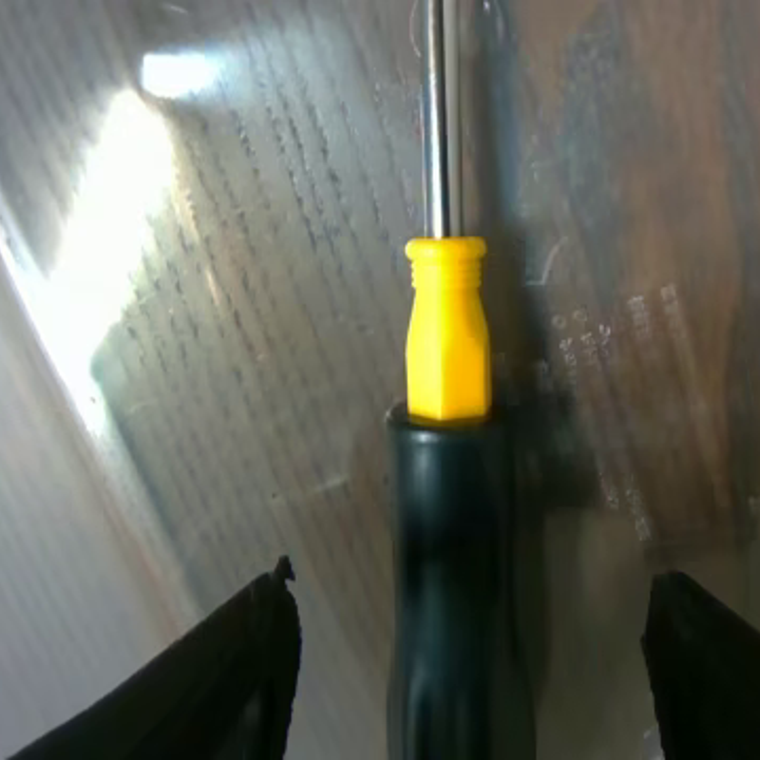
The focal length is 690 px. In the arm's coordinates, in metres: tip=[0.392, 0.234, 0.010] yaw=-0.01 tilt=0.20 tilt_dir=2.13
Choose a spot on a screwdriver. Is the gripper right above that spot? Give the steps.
Screwdriver: pixel (459, 695)
Going straight down, the gripper lands at: (467, 627)
Error right in the image ≈ -0.001 m
Error up in the image ≈ -0.011 m
Image right, in the arm's axes = (cos(yaw), sin(yaw)) = (cos(-0.01), sin(-0.01)) = (1.000, -0.010)
Image up, in the arm's axes = (-sin(yaw), cos(yaw)) = (0.010, 1.000)
Move = error right × image right + error up × image up = -0.001 × (1.000, -0.010) + (-0.011) × (0.010, 1.000) = (-0.001, -0.011) m
New position = tip + move = (0.392, 0.234) + (-0.001, -0.011) = (0.391, 0.223) m
Distance to move = √((-0.001)² + (-0.011)²) = 0.011 m
Lined up (within 0.02 m)? 0.011 < 0.02, so yes
